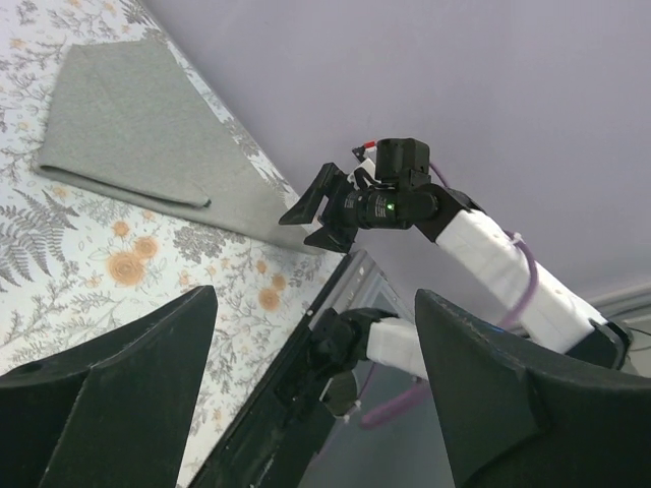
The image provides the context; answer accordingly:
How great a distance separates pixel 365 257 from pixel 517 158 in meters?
0.354

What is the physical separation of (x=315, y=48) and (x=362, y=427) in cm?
64.4

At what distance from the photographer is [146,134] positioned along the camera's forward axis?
1.992 ft

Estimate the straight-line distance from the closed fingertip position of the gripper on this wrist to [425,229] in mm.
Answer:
366

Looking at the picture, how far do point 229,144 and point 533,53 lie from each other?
0.498 meters

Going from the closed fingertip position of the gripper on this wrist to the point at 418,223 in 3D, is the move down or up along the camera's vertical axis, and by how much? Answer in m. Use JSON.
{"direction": "up", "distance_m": 0.048}

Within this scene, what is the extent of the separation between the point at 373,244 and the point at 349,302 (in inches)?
5.94

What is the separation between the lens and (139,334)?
0.094m

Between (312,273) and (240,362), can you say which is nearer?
(240,362)

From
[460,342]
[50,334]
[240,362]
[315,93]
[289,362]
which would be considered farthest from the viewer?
[315,93]

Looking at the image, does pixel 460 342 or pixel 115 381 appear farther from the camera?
pixel 460 342

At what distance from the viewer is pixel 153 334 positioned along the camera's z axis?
0.095 metres

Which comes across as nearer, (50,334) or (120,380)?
(120,380)

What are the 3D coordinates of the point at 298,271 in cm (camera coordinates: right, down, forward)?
(-3.4, 4.3, 70.8)

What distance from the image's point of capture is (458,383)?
0.103 m

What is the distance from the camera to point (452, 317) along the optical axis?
0.358ft

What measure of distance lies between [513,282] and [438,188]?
0.135m

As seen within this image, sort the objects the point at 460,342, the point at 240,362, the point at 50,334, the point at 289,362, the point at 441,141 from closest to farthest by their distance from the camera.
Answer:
the point at 460,342 < the point at 50,334 < the point at 240,362 < the point at 289,362 < the point at 441,141

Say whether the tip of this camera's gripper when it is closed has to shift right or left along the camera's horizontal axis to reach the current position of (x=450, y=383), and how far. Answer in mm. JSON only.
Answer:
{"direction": "right", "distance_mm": 38}

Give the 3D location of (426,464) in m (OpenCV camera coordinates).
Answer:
(0.201, 0.398, 0.727)

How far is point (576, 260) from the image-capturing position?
671 mm

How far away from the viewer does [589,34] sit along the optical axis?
51.5 cm

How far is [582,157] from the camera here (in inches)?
23.08

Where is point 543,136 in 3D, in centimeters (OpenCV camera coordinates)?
(34.1, -16.7, 59.6)

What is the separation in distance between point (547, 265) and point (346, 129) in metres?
0.432

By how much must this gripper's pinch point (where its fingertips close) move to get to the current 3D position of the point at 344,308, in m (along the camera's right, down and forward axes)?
(0.052, 0.097, 0.603)

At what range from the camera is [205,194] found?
2.040ft
